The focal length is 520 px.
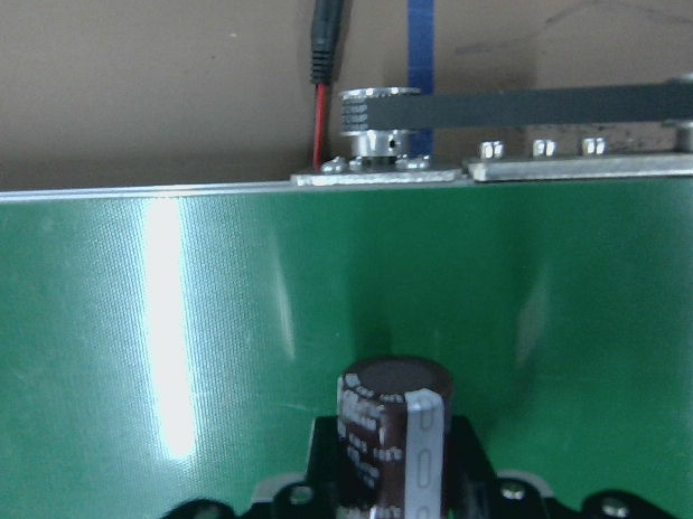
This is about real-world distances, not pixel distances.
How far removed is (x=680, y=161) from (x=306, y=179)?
103mm

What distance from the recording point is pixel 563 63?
195mm

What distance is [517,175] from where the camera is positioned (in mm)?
141

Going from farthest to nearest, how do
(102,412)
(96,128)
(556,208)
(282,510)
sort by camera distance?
(96,128), (102,412), (556,208), (282,510)

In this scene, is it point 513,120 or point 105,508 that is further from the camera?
point 105,508

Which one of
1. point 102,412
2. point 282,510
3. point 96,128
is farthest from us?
point 96,128

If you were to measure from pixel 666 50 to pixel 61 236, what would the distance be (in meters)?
0.223

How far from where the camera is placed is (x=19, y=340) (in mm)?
172

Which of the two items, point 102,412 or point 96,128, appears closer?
point 102,412

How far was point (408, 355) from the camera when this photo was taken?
16.1 cm

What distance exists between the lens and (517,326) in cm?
15.6

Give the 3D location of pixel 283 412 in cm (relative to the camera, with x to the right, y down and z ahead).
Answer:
(-2.0, 5.0, 16.9)

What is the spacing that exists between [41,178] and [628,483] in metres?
0.252

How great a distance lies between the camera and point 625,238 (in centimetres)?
14.6

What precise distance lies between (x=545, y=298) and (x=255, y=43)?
14.5 cm

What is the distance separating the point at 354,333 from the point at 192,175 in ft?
0.345

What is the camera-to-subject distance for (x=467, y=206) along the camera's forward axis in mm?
147

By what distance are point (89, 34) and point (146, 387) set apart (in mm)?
143

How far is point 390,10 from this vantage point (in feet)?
0.644

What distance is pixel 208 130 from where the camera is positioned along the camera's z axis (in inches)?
8.36

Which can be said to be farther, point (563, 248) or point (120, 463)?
point (120, 463)

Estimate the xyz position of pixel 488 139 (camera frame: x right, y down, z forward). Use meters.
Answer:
(0.056, -0.047, 0.201)

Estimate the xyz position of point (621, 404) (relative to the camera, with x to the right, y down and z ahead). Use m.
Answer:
(0.085, 0.045, 0.159)
